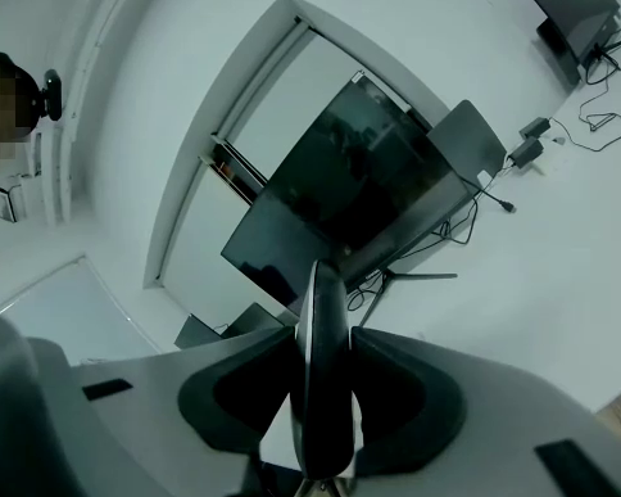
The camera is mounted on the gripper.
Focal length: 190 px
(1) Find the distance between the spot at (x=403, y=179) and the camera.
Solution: 36.4 cm
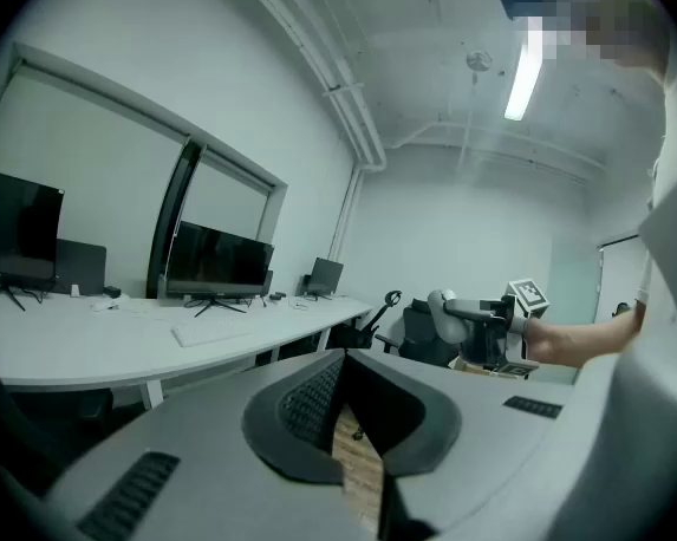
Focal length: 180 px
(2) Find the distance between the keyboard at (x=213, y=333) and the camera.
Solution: 71.6 cm
